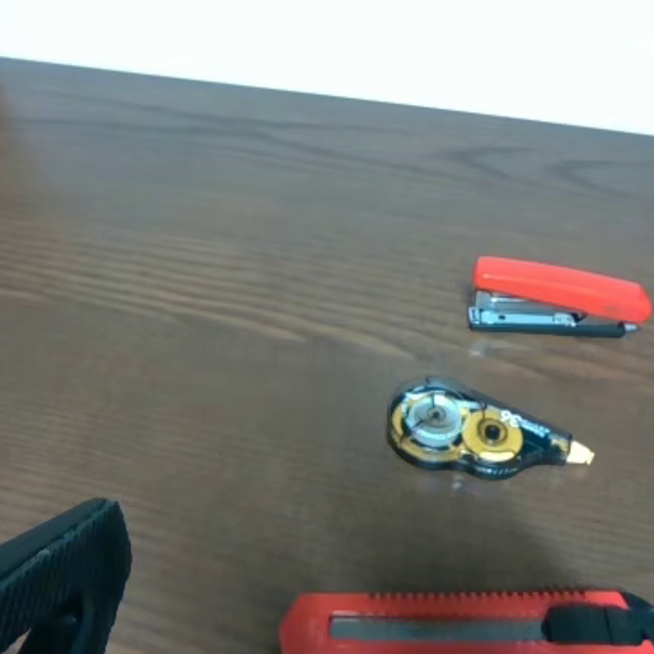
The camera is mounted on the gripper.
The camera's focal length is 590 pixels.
**How far in the gripper's pointing direction does the red utility knife near (475, 624) lie beyond the fingertips?
A. 7.5 cm
B. 13.1 cm**
A. 7.5 cm

**Is the gripper currently to the right of the red stapler near (560, 298), so that it must move left?
A. No
B. Yes**
A. No

**I need to know whether the correction tape dispenser near (475, 431) is less than 24 cm from the hand's fingertips.
A. No
B. Yes**
B. Yes

